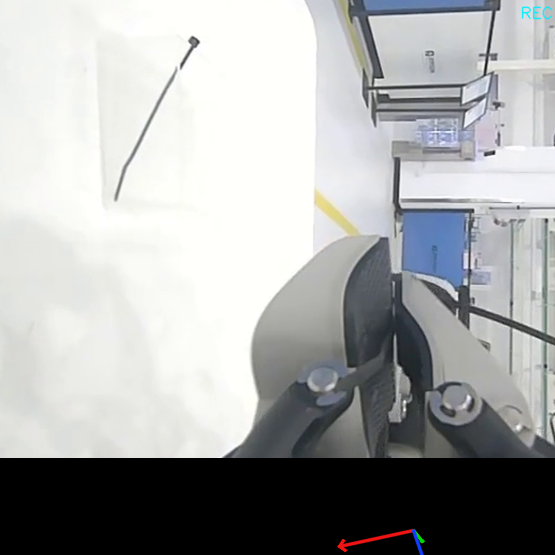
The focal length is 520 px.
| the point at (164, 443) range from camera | 1.1 feet. |
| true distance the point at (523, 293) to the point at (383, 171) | 7.3 feet. |
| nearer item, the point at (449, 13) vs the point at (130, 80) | The point at (130, 80). |
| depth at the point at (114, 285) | 1.0 feet. |
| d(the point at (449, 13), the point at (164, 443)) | 10.7 feet. |
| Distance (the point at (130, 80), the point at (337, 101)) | 8.9 feet. |
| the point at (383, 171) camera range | 14.3 feet. |
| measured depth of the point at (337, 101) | 9.6 feet. |
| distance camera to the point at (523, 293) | 16.1 feet. |
